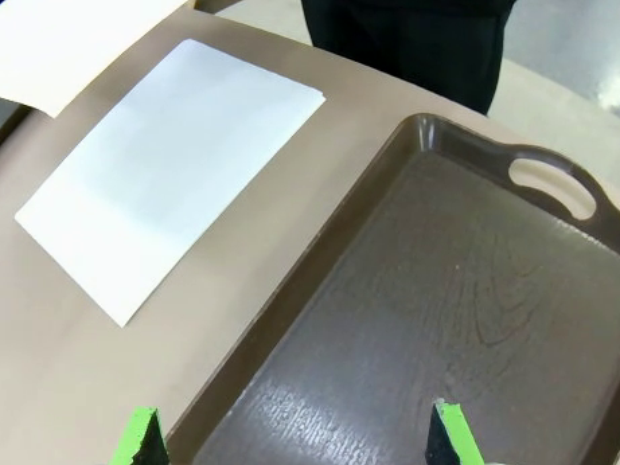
Need to know the nearer one: pixel [470, 129] or pixel [604, 105].
pixel [470, 129]
Give me the depth of pixel [269, 374]. No need to be exact.
approximately 359 mm
What's nearer the camera in this picture, pixel [50, 198] or pixel [517, 413]?
pixel [517, 413]
Can you measure pixel [269, 374] to pixel [587, 92]? No need to be exact.
approximately 1783 mm
I'd like to know which is nearer the camera: pixel [288, 332] or pixel [587, 92].
pixel [288, 332]
From pixel [470, 129], how far is pixel [50, 198]? No need to be exact.
approximately 435 mm
How far off is pixel [288, 332] from pixel [604, 105]? No need to be exact.
approximately 1747 mm
